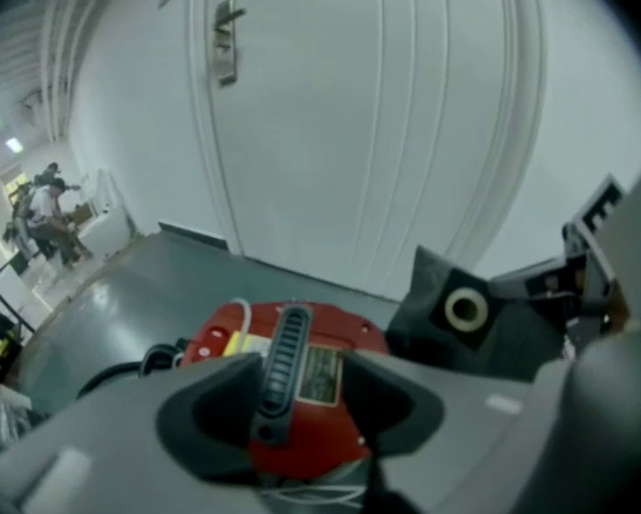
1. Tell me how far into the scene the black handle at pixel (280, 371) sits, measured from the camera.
0.128 meters.
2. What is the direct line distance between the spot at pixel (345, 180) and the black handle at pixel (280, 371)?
0.519 meters.
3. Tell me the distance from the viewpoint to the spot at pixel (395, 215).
0.531 meters.
